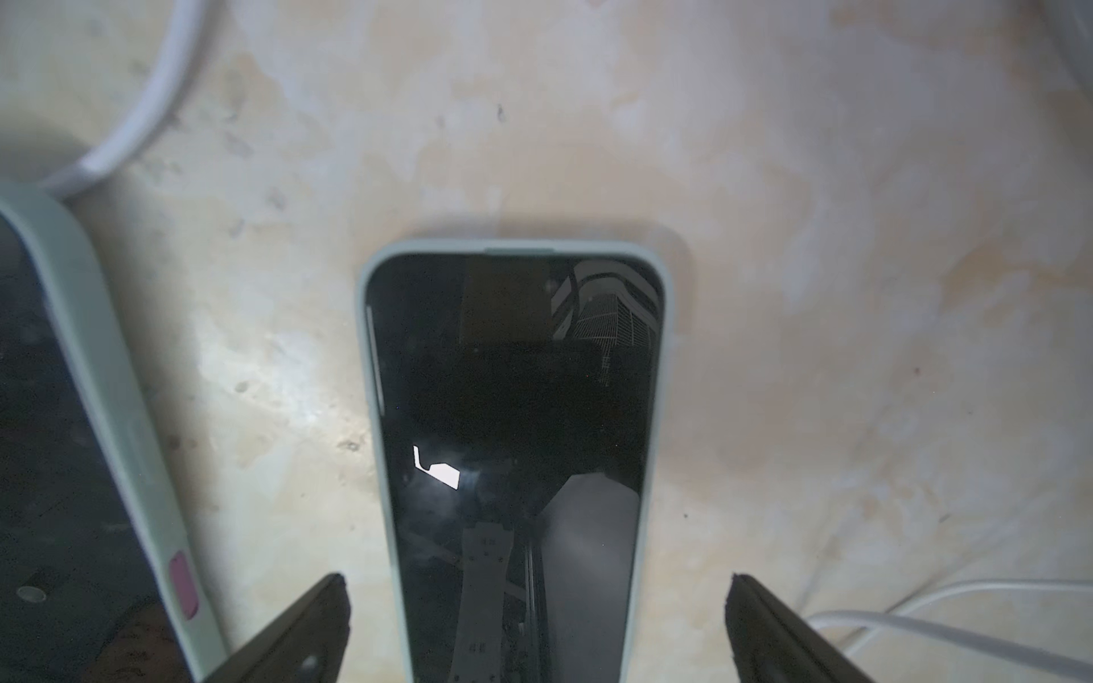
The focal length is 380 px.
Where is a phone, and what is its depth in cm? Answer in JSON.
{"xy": [514, 415], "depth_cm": 10.4}
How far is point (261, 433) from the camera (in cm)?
10.4
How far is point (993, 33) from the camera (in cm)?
8.9
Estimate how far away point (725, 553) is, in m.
0.134
